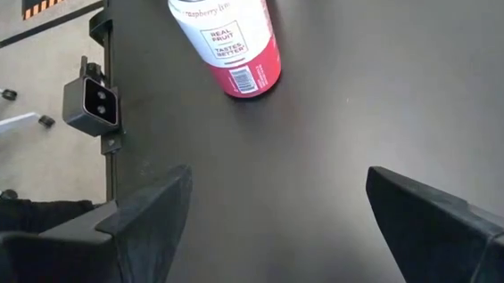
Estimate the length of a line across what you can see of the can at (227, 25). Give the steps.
Physical span ≈ 6.3 cm
Opposite edges: (187, 36), (269, 15)
Span in pixels = √((269 - 187)² + (36 - 15)²) = 85 px
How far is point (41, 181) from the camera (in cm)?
134.6
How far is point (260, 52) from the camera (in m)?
0.226
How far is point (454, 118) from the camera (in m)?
0.228
